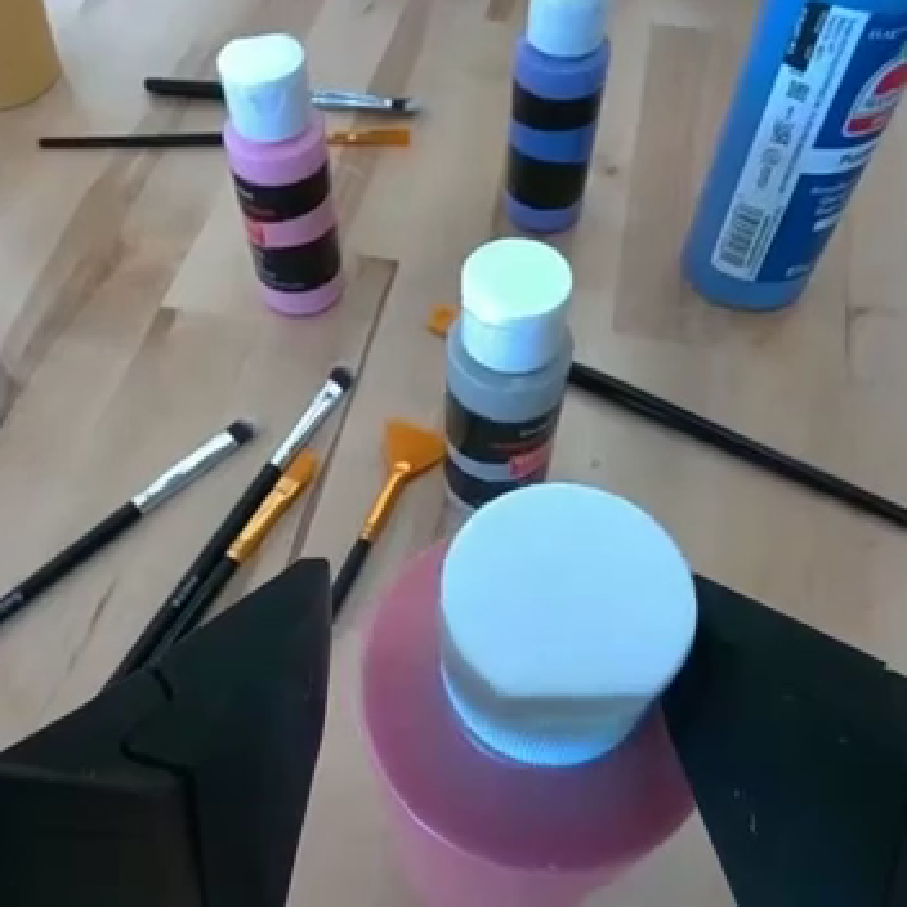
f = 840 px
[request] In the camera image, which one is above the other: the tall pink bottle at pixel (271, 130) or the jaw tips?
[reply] the tall pink bottle at pixel (271, 130)
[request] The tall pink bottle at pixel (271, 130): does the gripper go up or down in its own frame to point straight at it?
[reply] up
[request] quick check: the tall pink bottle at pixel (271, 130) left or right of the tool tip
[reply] left
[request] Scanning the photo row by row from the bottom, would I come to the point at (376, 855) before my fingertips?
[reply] yes
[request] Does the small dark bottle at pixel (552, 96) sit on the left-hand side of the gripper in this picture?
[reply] no
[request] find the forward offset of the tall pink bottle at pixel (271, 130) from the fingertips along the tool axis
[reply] 17.9 centimeters
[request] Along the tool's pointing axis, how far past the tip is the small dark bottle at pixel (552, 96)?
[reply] 22.7 centimeters
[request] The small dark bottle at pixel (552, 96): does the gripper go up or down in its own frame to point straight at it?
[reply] up
